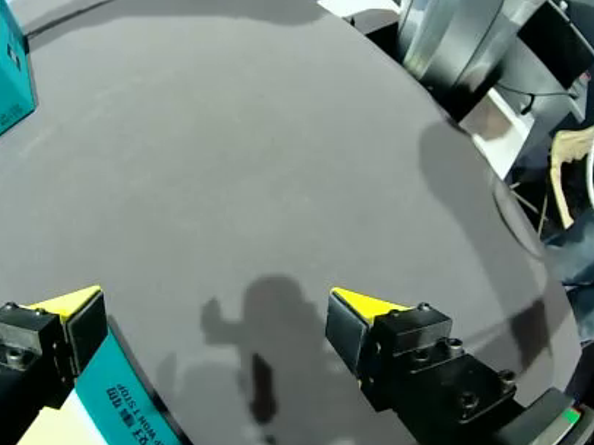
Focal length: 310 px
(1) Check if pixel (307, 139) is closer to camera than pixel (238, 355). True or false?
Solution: False.
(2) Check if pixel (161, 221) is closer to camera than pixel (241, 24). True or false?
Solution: True.
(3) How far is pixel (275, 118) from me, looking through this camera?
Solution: Roughly 0.428 m.
